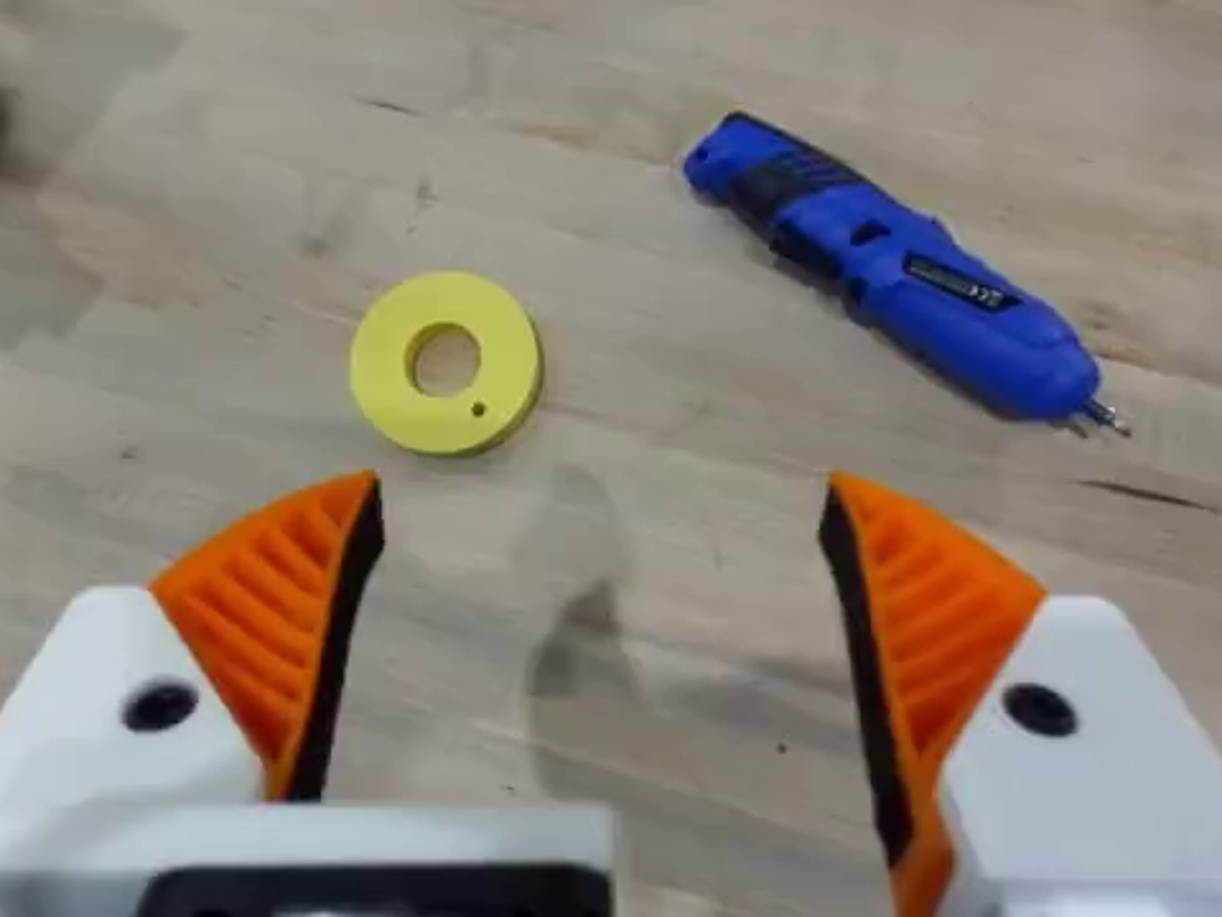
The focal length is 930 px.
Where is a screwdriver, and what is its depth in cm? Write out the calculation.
Pixel: (892, 263)
Edge pixels: (706, 135), (1126, 432)
Size in the image = √((1126 - 706)² + (432 - 135)²) = 514 px
Actual size ≈ 23.4 cm
Depth = focal length · actual size / size in the image = 930 · 23.4 / 514 = 42.3 cm
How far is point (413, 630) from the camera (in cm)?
42.6
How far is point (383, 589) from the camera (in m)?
0.43
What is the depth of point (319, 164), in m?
0.48
